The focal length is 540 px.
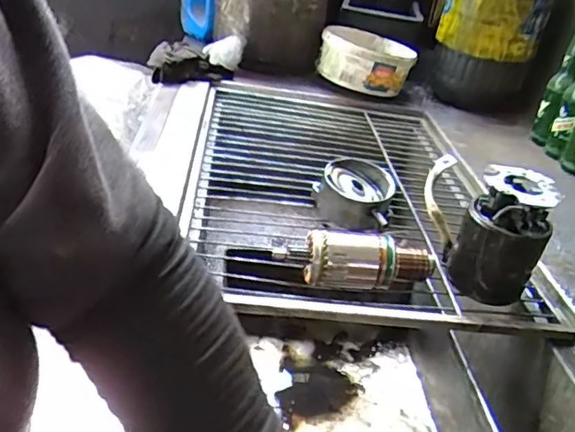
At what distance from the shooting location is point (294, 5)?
1.064 metres

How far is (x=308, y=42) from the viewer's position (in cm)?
111.0

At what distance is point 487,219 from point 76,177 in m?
0.456

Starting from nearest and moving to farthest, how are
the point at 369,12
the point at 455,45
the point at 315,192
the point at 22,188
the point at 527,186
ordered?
the point at 22,188
the point at 527,186
the point at 315,192
the point at 455,45
the point at 369,12

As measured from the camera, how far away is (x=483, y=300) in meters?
0.591

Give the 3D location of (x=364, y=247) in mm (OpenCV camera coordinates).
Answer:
(81, 34, 568)

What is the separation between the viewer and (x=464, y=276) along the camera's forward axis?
0.591 meters

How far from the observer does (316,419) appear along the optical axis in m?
0.655

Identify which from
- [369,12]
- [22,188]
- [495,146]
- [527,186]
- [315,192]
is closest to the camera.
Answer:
[22,188]

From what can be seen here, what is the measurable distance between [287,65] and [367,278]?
0.667 metres

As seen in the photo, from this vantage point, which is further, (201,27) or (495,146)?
(201,27)

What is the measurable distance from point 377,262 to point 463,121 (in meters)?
0.614

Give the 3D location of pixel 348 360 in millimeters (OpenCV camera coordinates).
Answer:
(84, 198, 743)

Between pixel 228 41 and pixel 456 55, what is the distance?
44.8 cm

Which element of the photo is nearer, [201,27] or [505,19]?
[505,19]

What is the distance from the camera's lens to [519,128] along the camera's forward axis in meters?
1.026

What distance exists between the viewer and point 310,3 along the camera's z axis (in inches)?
42.88

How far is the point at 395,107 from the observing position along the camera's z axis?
1070 mm

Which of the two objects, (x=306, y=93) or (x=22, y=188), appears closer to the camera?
(x=22, y=188)

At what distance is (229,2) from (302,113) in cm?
28.4

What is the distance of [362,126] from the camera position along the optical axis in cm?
101.0

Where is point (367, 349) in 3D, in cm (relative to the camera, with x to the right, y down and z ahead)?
(11.2, 18.6, 75.6)

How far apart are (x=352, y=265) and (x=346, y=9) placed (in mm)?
826
